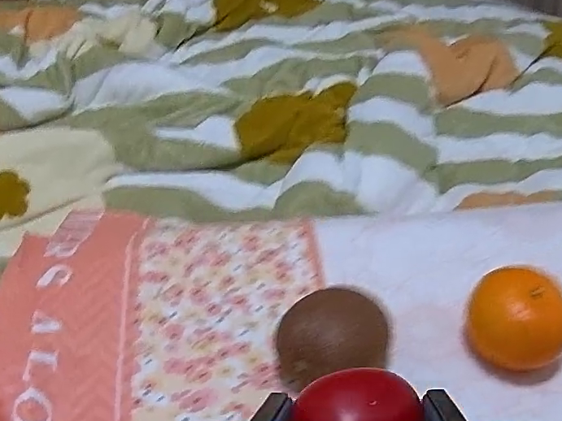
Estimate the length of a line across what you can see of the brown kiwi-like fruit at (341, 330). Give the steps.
Actual size ≈ 5.7 cm
Edge pixels: (275, 349), (387, 318)
Size in the image = √((387 - 275)² + (349 - 318)²) = 116 px
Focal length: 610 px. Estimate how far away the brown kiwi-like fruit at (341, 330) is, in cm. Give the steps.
Distance = focal length × actual size / size in the image = 610 × 5.7 / 116 = 30.0 cm
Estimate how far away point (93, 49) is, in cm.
83.0
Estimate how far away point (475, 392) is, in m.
0.31
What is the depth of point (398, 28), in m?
1.02
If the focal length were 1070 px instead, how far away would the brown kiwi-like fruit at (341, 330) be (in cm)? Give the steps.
Distance = focal length × actual size / size in the image = 1070 × 5.7 / 116 = 52.6 cm
